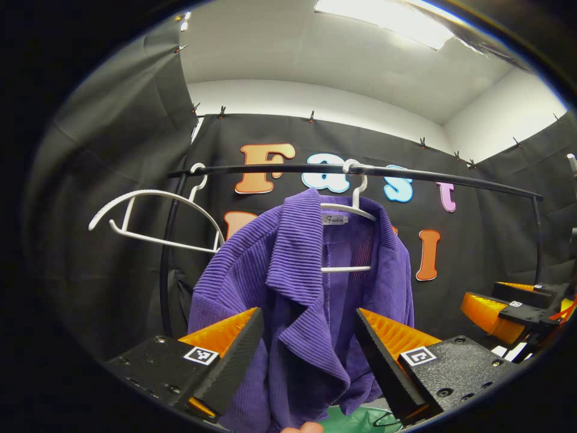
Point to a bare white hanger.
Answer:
(153, 216)

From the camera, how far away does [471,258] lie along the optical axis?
2.383 feet

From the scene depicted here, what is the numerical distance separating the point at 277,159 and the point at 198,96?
1641mm

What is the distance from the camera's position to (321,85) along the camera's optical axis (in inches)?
67.72

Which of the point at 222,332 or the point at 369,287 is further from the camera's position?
the point at 369,287

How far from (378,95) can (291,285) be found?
99.91 inches

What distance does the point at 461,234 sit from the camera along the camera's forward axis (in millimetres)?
775

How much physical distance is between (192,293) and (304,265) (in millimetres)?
748

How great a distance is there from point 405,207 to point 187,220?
102.4cm

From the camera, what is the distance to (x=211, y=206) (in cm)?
80.1

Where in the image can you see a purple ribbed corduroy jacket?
(306, 300)

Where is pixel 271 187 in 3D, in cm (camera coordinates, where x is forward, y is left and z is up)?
(79.9, 7.3, 13.6)

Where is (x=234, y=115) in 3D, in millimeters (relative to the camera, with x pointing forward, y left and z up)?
(952, 331, 662)

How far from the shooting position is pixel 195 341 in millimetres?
79

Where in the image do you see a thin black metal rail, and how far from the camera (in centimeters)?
[409, 175], 26.3 centimeters

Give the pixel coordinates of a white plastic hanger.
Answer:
(352,208)

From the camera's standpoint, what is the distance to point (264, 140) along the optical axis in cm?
89.3

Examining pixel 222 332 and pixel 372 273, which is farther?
pixel 372 273

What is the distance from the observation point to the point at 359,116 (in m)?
1.665

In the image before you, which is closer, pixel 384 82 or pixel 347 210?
pixel 347 210

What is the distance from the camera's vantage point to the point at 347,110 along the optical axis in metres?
1.662
